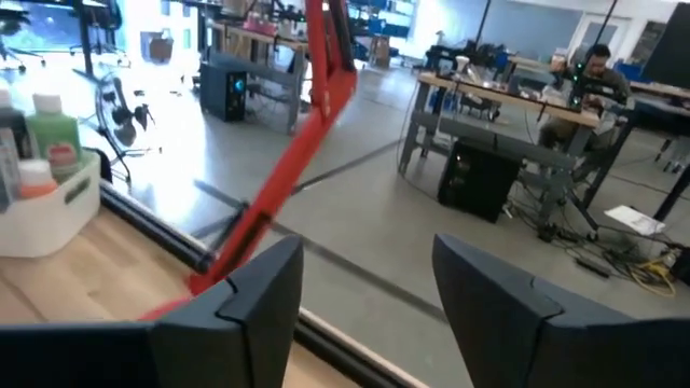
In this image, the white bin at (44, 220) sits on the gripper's left.
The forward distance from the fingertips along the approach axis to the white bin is 0.250 m.
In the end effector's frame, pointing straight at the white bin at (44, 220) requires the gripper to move down.
